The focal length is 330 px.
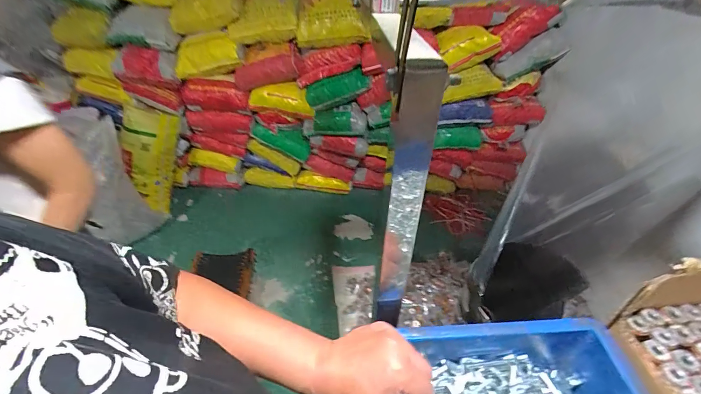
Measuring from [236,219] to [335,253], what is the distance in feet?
2.176

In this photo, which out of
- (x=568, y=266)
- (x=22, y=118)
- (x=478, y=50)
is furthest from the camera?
(x=478, y=50)

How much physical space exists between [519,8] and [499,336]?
1617mm

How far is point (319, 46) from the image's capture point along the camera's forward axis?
1.522m

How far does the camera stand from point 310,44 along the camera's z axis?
1.561 meters

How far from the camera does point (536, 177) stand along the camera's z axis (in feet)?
5.874

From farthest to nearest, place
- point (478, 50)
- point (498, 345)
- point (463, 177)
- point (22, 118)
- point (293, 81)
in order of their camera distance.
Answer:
point (463, 177) > point (293, 81) > point (478, 50) > point (22, 118) > point (498, 345)

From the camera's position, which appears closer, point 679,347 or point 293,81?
point 679,347

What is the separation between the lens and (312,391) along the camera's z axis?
1.057 feet

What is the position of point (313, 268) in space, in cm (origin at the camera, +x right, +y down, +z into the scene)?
(-19.3, 37.4, 172.5)

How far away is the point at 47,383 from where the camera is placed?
0.144m

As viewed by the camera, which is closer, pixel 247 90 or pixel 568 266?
pixel 568 266

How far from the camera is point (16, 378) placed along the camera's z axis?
0.454 feet

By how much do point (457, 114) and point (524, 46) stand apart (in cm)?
40.6

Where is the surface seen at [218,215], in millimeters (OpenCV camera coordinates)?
(-812, 111, 2032)

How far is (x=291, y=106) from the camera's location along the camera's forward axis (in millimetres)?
1799

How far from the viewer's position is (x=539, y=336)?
0.397 m

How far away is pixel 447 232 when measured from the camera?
191.9 cm

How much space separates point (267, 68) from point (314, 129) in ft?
1.264

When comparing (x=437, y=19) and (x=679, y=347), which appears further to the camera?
(x=437, y=19)

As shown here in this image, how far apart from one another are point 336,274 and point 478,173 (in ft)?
3.684

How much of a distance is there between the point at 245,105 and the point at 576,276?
171.3 centimetres

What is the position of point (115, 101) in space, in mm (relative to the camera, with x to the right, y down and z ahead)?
(-1334, -542, 1869)
